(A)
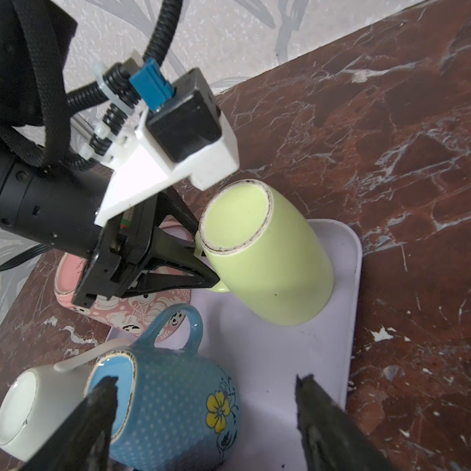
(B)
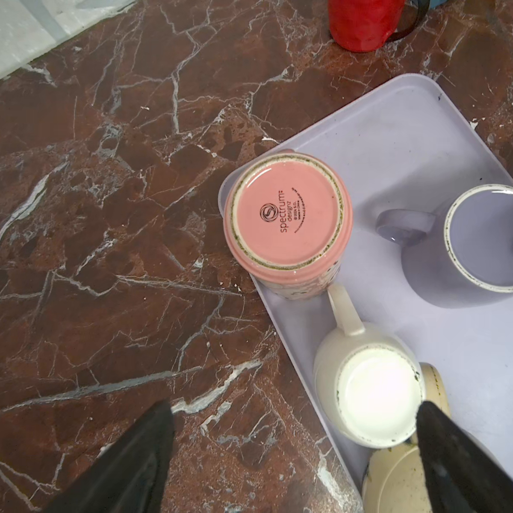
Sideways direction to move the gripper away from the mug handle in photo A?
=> right
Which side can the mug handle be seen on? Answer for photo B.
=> right
